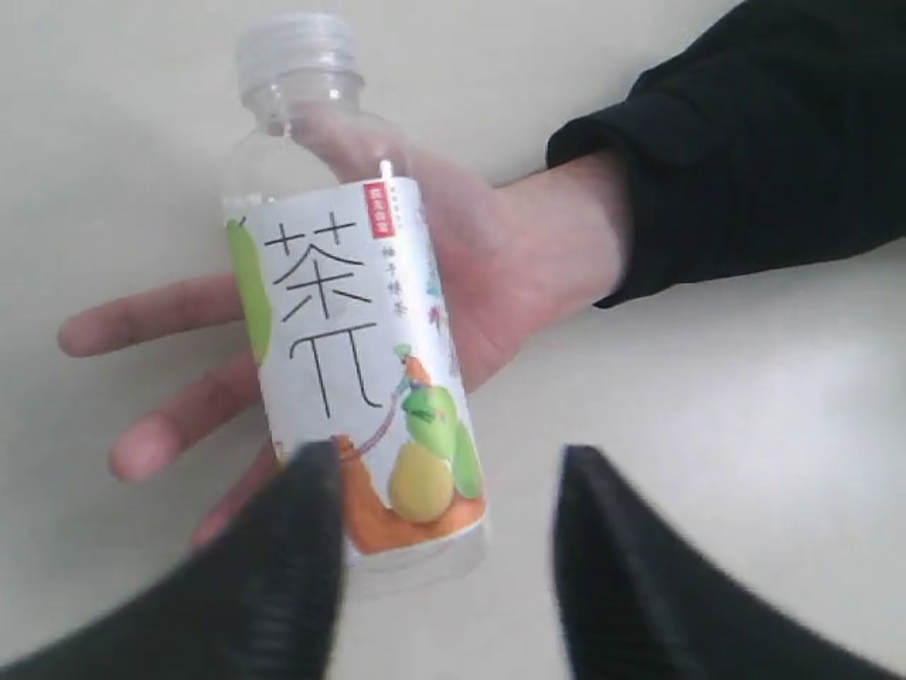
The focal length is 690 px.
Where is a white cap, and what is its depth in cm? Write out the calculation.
Position in the image: (293, 41)
Edges: (237, 62), (351, 33)
Size in pixels = sqrt((351 - 237)^2 + (62 - 33)^2) = 118 px
Actual size ≈ 3.0 cm
Distance from the camera = focal length * actual size / size in pixels = 690 * 3.0 / 118 = 17.5 cm
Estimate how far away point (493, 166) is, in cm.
35.9
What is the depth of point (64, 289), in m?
0.281
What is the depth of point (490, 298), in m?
0.231
